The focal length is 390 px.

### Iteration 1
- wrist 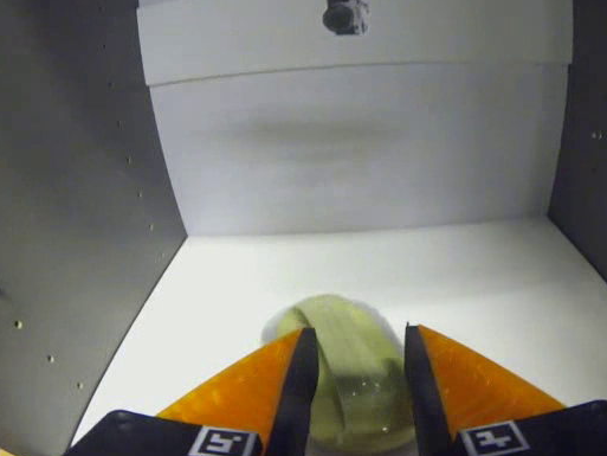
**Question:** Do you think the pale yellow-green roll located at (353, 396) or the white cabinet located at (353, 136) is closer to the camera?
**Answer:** The pale yellow-green roll

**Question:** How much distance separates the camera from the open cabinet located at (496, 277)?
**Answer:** 253mm

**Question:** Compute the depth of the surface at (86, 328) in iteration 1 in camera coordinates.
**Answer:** 193mm


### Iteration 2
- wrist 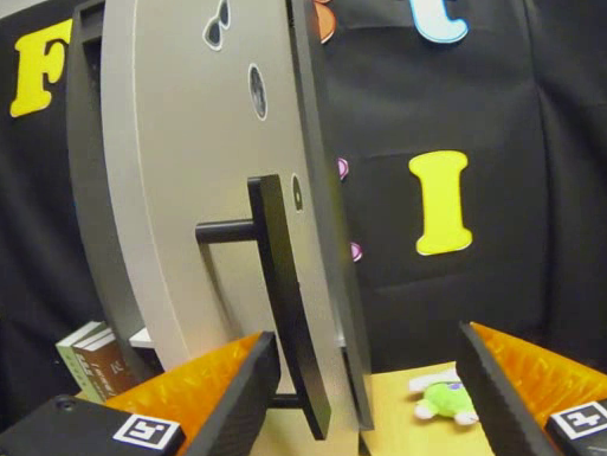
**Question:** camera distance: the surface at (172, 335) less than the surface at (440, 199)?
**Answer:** Yes

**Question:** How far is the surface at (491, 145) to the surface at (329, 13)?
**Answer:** 579mm

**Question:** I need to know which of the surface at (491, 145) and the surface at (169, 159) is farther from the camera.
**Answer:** The surface at (491, 145)

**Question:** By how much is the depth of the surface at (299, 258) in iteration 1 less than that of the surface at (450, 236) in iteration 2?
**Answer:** 633mm

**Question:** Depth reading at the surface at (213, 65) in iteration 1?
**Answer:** 261mm


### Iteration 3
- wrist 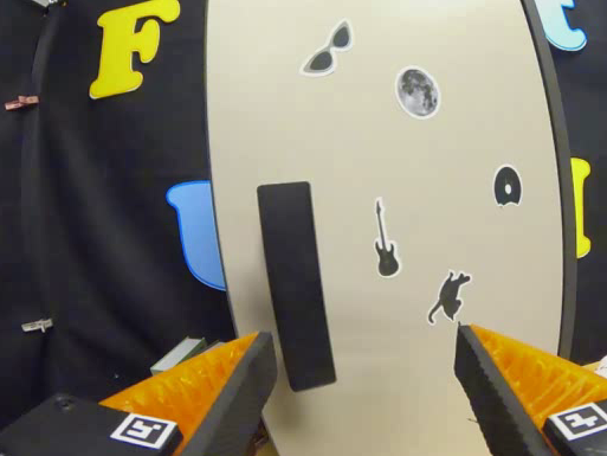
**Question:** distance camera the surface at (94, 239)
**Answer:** 845mm

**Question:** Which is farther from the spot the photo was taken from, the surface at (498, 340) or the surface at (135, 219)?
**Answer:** The surface at (135, 219)

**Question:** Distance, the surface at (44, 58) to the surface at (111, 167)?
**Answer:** 460mm

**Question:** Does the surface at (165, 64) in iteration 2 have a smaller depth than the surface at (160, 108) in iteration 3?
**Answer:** Yes

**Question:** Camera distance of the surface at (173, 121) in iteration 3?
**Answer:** 784mm

